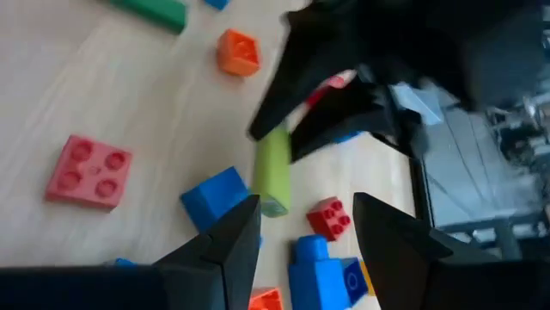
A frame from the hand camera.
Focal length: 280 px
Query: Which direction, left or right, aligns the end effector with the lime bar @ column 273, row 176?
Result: left
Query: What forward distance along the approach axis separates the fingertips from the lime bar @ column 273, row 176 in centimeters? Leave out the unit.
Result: 4
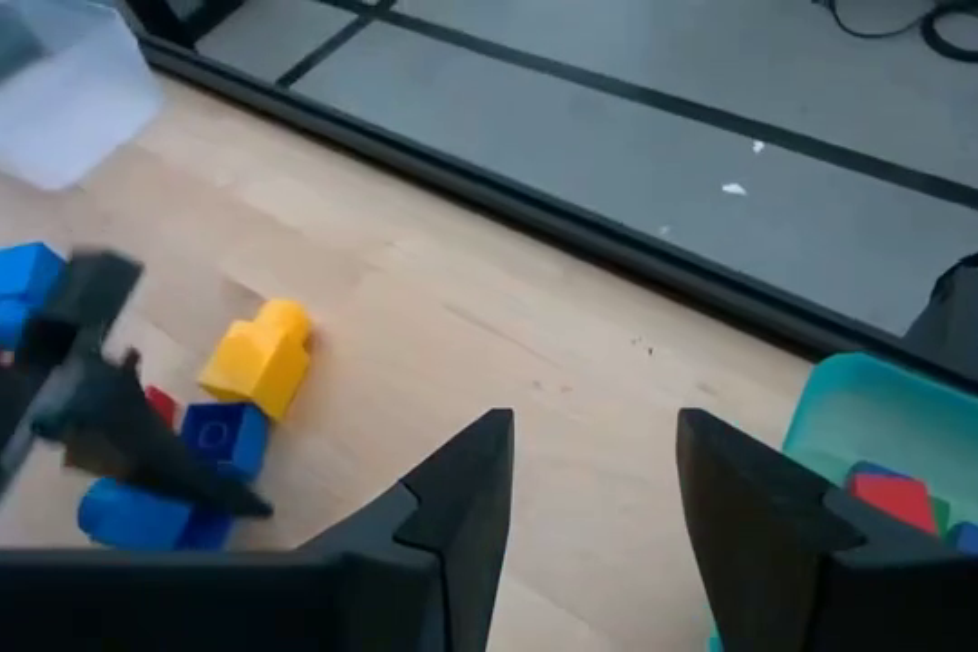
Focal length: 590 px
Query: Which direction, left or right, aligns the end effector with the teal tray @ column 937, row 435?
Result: right
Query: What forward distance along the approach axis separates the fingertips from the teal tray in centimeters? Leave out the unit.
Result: 11
